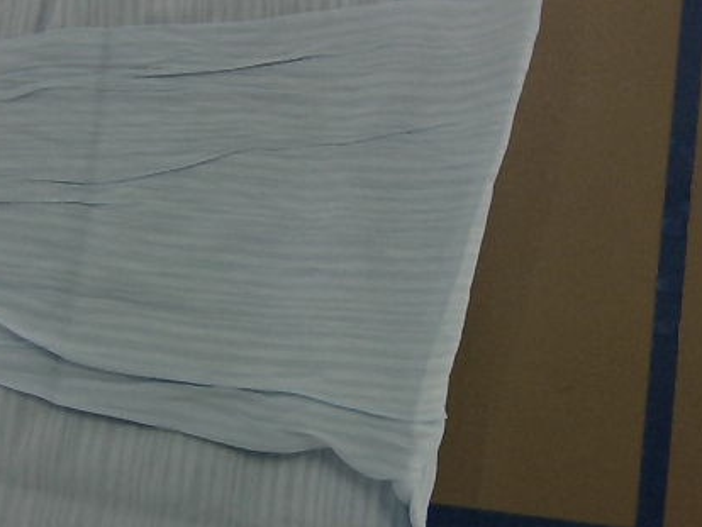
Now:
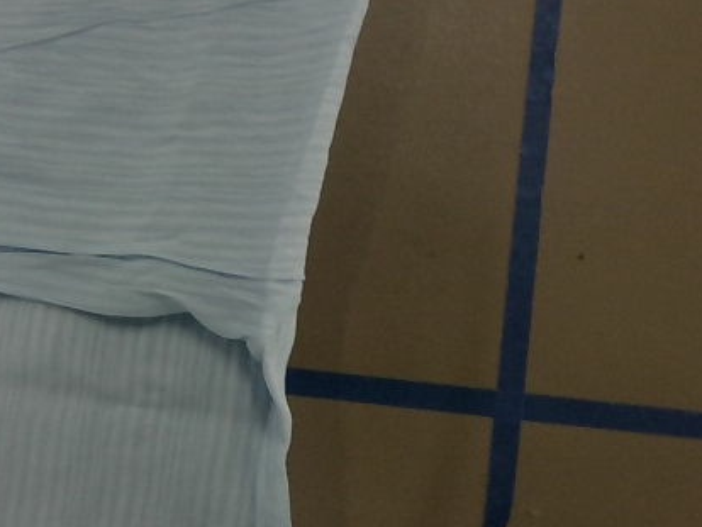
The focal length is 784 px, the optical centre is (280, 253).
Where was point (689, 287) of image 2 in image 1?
out of view
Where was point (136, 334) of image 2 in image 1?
[275, 467]
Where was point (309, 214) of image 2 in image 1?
[453, 353]
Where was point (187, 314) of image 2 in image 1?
[328, 449]
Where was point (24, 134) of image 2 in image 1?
[163, 263]
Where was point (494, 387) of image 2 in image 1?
[632, 525]
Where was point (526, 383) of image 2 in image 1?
[664, 523]
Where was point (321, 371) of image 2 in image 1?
[458, 507]
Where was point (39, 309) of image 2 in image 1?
[179, 440]
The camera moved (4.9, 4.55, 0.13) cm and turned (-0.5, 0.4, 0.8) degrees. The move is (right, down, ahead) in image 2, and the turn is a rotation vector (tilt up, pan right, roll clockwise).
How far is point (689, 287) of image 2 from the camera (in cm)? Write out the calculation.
In image 1: out of view, so can't triangulate
Estimated depth ≈ 28.7 cm
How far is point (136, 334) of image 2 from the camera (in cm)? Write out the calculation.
In image 1: (275, 467)
Lens distortion: small
With the camera's turn undone = (275, 467) rotated by (0.5, -0.4, -0.8) degrees = (272, 460)
Parallax in x = 272 - 136 = 136 px
Pixels from centre = 272 - 280 = -8 px
Depth = (focal length · move right - pixels from centre · move ahead) / parallax = (784 · 4.9 - (-8) · 0.13) / 136 = (3841.6 - (-1.04)) / 136 = 3842.64 / 136 = 28.3 cm
